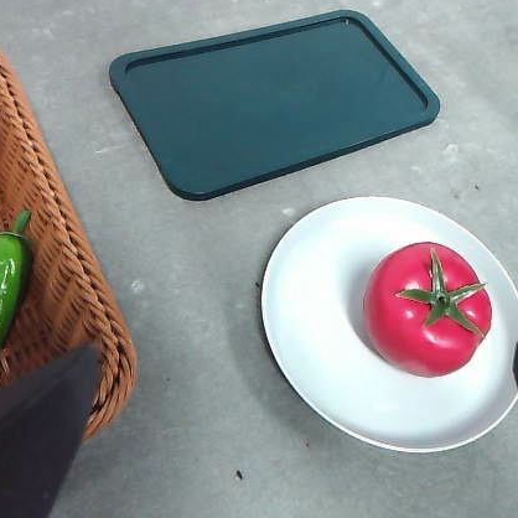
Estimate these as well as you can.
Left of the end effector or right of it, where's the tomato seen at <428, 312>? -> right
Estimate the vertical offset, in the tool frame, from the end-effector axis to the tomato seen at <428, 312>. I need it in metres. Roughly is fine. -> down by 0.10
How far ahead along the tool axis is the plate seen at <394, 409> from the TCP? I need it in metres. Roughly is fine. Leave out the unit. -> 0.19
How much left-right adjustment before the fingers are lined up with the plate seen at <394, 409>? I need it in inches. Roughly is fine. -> right by 2
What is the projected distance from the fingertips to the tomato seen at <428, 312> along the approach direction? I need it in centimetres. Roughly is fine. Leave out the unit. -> 19
